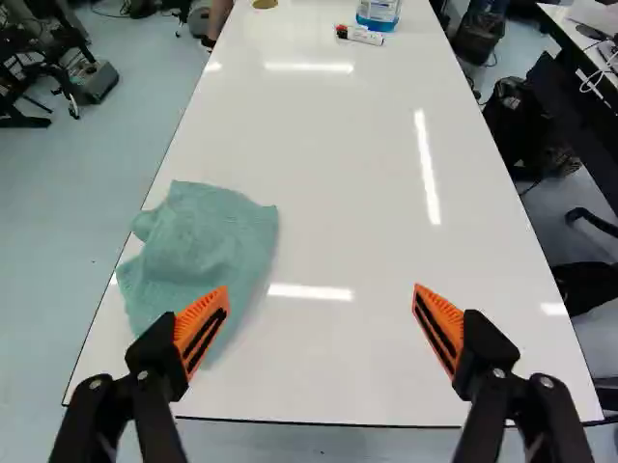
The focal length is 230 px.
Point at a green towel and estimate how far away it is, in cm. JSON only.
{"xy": [209, 238], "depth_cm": 27.9}
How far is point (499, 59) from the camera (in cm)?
191.2
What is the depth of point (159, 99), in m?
1.62
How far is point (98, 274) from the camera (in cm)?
107.7
